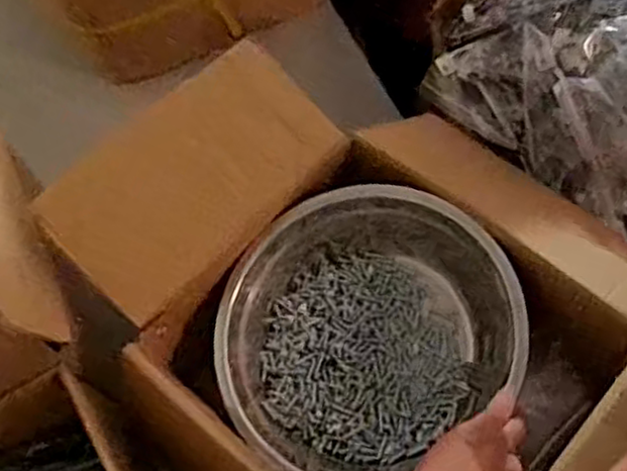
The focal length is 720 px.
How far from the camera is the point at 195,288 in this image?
60.5 cm

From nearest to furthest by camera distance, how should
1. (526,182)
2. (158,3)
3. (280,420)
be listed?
1. (280,420)
2. (526,182)
3. (158,3)

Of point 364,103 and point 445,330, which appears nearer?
point 445,330

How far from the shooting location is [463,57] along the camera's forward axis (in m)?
0.73

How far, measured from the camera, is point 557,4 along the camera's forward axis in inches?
27.96

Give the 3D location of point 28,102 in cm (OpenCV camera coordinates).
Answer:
(-35.2, -16.4, 96.7)

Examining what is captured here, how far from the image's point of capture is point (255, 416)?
2.024 ft

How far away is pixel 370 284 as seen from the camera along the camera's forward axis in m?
0.65

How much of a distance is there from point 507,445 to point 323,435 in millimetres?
159

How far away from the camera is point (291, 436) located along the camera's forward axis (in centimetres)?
59.9

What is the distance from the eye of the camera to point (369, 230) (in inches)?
26.86

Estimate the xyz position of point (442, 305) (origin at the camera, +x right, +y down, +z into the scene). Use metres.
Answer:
(0.117, 0.064, 0.640)

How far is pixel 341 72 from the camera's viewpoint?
0.83 meters

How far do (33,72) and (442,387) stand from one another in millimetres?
665

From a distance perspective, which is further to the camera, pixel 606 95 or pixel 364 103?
pixel 364 103

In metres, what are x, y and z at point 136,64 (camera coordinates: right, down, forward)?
(-0.186, -0.182, 0.815)

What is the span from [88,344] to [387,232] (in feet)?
0.90

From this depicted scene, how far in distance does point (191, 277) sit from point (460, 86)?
334mm

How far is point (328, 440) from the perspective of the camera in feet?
1.95

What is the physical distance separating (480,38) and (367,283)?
0.29 m

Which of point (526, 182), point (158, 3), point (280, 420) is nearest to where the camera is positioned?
point (280, 420)

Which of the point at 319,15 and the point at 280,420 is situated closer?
the point at 280,420

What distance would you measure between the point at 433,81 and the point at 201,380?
1.230 feet
